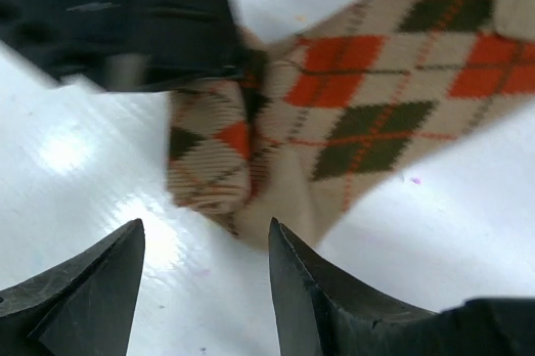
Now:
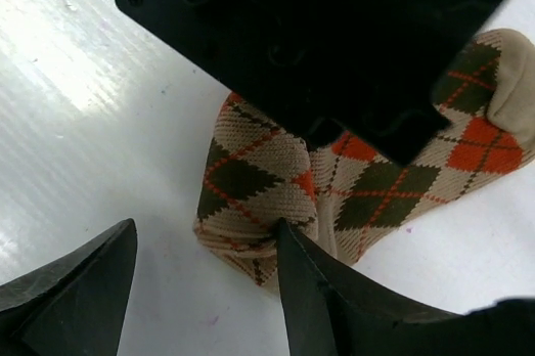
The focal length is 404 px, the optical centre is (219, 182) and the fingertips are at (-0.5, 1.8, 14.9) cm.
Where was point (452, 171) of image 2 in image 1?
[457, 102]
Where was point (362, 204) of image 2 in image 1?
[341, 151]
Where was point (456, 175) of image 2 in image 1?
[464, 105]
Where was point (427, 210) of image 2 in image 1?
[427, 149]
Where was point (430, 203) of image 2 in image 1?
[430, 141]
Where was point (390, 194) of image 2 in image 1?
[372, 138]
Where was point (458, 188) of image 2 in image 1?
[469, 120]
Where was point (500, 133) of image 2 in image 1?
[521, 47]
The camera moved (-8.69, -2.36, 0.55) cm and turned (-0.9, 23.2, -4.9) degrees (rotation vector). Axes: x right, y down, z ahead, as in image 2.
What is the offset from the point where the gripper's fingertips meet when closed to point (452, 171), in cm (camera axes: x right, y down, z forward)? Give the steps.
Match in image 1: (457, 102)
Lens distortion: small
Corrected for the turn = (457, 102) rotated by (0.9, -23.2, 4.9) degrees = (276, 118)
Shift in x = 276 - 452 = -176 px
Pixels from centre = 276 - 219 = 57 px
Depth = (focal length · move right - pixels from centre · move ahead) / shift = (404 · (-8.69) - 57 · 0.55) / (-176) = (-3510.76 - 31.35) / (-176) = -3542.11 / (-176) = 20.1 cm
Right of the camera ≈ 11.8 cm
Down from the camera ≈ -0.5 cm
Offset = (right, down, depth) - fingertips = (11.8, -0.5, 20.1) - (-0.5, 1.8, 14.9) = (12.3, -2.3, 5.2) cm
Would closing now pinch that exact spot? no
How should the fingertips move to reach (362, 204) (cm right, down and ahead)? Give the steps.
Match in image 1: (341, 151)
Lens distortion: small
Corrected for the turn = (341, 151) rotated by (0.9, -23.2, 4.9) degrees = (176, 149)
Shift in x = 176 - 362 = -186 px
Pixels from centre = 176 - 219 = -43 px
Depth = (focal length · move right - pixels from centre · move ahead) / shift = (404 · (-8.69) - (-43) · 0.55) / (-186) = (-3510.76 - (-23.65)) / (-186) = -3487.11 / (-186) = 18.7 cm
Right of the camera = (x - centre x) · depth / focal length = (362 - 219) · 18.7 / 404 = 6.6 cm
Down from the camera = (y - centre y) · depth / focal length = (204 - 182) · 18.7 / 404 = 1.0 cm
Offset = (right, down, depth) - fingertips = (6.6, 1.0, 18.7) - (-0.5, 1.8, 14.9) = (7.1, -0.8, 3.8) cm
Would closing now pinch that exact spot? no
